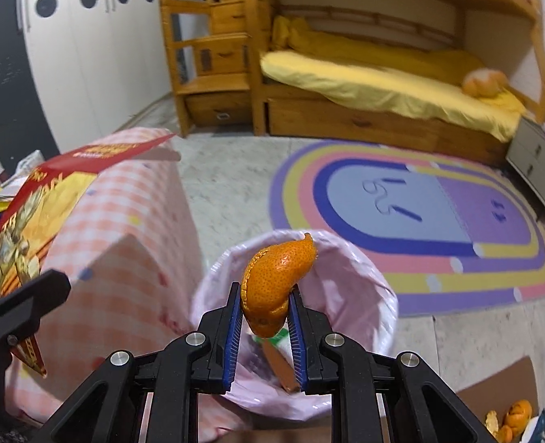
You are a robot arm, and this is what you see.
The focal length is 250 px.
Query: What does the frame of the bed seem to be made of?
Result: It seems to be made of wood.
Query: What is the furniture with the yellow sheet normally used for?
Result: It is normally used for sleeping on.
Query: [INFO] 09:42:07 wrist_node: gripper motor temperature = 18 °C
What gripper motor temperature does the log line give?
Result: 18 °C
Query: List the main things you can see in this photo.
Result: gripper, orange peel, lined bin, table, rug, bed
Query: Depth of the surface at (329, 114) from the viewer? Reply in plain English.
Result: The distance between the lens and the surface at (329, 114) is 113.2 cm.
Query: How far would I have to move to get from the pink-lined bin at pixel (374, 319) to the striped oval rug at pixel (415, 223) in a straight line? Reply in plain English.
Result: As the crow flies, the pink-lined bin at pixel (374, 319) to the striped oval rug at pixel (415, 223) is 62.2 cm.
